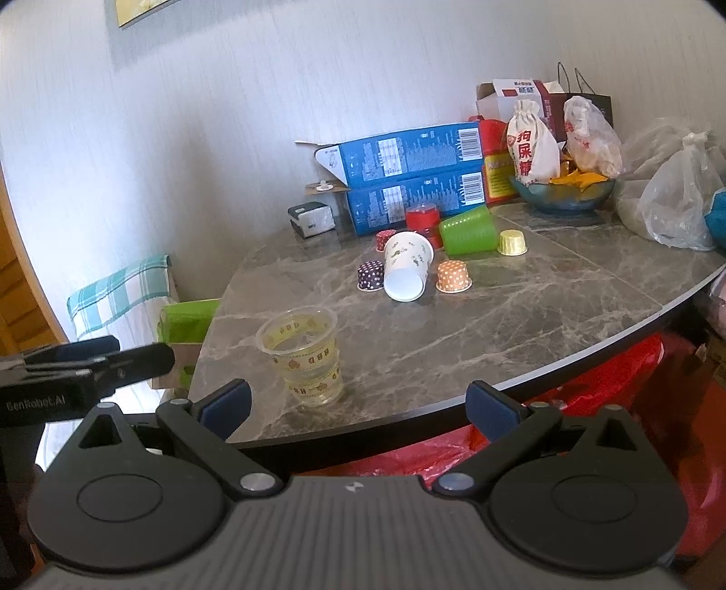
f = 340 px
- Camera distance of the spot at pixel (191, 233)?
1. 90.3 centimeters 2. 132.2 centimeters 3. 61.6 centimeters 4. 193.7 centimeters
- 1.
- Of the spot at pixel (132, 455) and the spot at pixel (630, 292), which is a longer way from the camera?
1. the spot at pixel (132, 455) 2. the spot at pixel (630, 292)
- 2.
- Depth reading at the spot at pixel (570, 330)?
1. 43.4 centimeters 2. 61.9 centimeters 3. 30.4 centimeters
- 3.
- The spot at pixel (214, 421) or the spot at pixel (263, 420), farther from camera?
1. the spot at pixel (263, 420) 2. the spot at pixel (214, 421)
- 1.
